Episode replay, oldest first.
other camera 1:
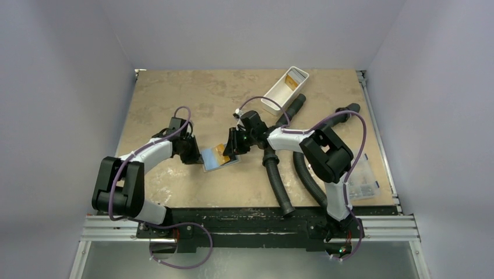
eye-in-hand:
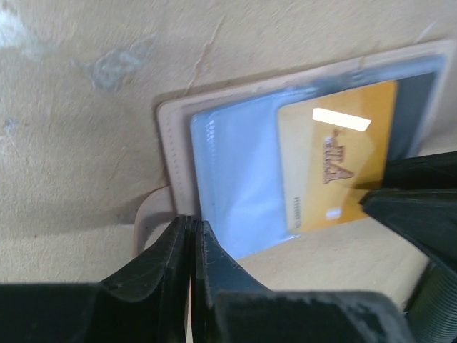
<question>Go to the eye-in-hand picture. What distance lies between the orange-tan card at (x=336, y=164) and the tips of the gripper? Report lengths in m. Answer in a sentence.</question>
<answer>From the fingertips, the distance to the orange-tan card at (x=336, y=164) comes to 0.081 metres.</answer>
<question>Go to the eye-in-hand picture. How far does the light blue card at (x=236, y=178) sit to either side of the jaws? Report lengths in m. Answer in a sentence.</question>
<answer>The lateral offset of the light blue card at (x=236, y=178) from the gripper fingertips is 0.022 metres right.</answer>
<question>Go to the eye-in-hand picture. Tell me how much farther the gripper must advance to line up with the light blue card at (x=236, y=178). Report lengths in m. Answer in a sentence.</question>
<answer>Projected onto the approach axis, the distance from the fingertips to the light blue card at (x=236, y=178) comes to 0.018 metres.</answer>
